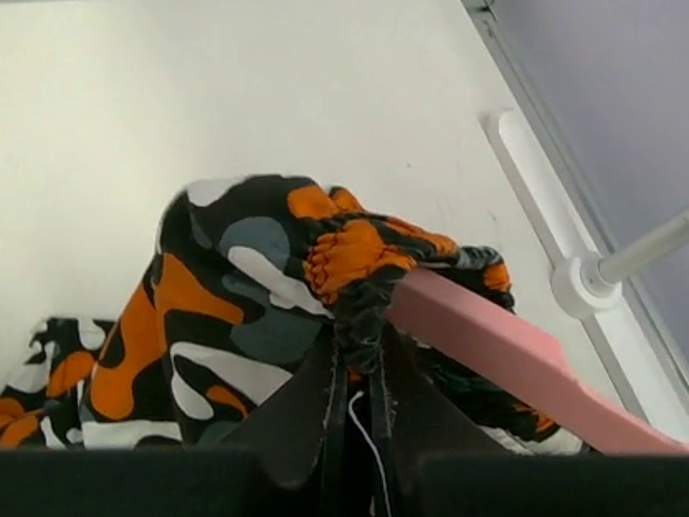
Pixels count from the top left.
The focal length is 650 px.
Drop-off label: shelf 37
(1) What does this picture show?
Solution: A camouflage-patterned piece of fabric in orange, black, grey and white lies bunched up at my gripper, with a flat pink bar beside it on a pale surface.
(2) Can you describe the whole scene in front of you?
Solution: My dark gripper is at the bottom of the view, up against a gathered piece of camouflage-patterned fabric on a pale, off-white surface. A flat pink bar extends from the fabric toward the lower right. On the right there is also a white rod with a round white fitting, near the edge of the surface.
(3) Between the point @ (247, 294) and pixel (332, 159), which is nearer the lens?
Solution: The point @ (247, 294)
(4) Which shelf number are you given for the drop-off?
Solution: Shelf 37
